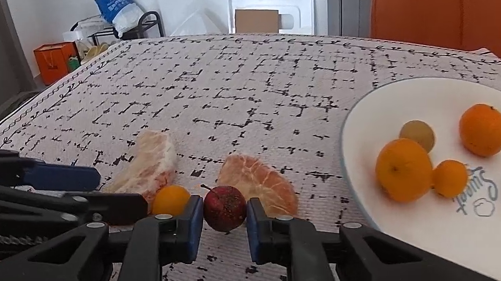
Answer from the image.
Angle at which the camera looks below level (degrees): 38
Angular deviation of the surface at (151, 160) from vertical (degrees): 79
